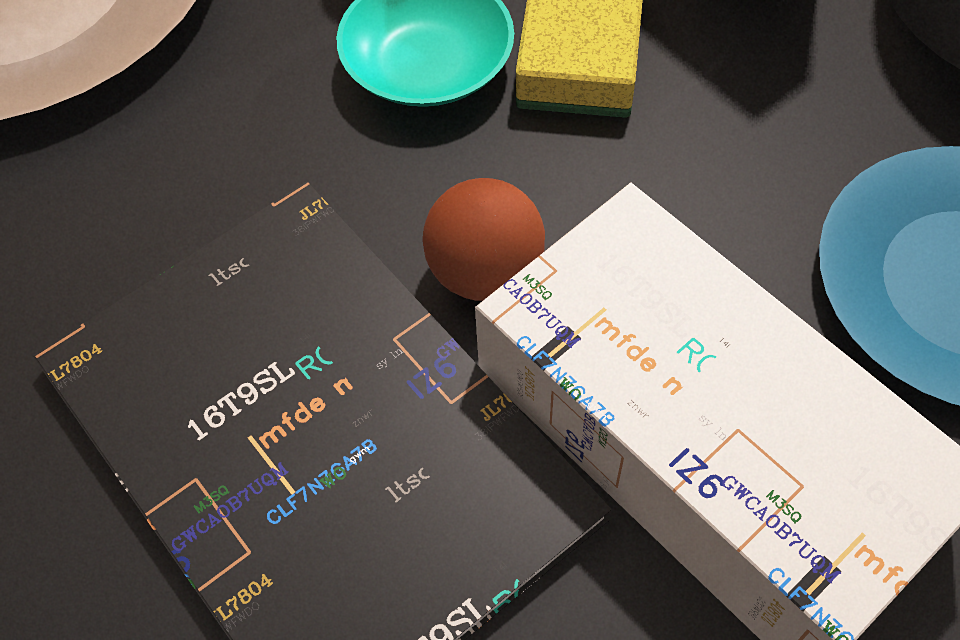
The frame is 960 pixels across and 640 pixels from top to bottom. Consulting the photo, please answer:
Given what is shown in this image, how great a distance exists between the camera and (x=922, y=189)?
0.548 m

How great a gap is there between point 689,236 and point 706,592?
0.150 m

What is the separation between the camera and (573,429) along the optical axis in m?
0.467

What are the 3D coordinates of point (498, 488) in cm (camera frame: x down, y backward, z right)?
(7.1, -47.2, 0.8)

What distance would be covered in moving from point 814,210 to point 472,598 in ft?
0.853

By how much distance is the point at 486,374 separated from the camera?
499 millimetres

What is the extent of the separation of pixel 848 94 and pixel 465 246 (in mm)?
241

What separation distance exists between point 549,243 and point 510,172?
1.88 inches

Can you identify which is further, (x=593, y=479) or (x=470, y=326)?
(x=470, y=326)

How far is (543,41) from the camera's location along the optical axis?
1.898 ft

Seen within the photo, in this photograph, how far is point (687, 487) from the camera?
0.423 m

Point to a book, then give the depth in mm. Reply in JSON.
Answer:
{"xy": [318, 440], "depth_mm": 486}

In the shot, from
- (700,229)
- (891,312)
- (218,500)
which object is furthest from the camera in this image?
(700,229)

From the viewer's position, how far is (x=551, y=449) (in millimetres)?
480

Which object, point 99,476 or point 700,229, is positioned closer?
point 99,476

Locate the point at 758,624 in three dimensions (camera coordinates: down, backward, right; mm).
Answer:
(120, -442, 110)

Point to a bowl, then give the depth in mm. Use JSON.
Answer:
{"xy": [424, 47], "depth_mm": 612}

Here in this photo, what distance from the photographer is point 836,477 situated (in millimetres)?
423

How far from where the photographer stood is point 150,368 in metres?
0.506
